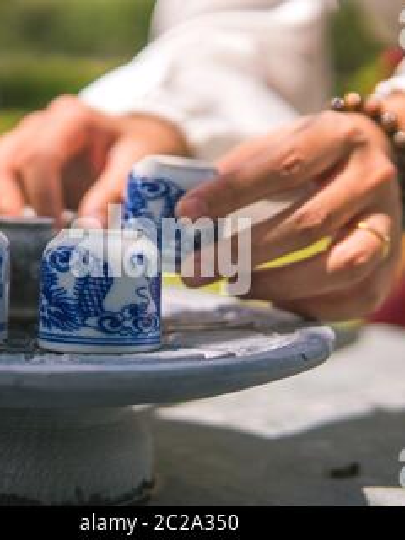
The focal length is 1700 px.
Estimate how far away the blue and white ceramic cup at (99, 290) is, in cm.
66.9
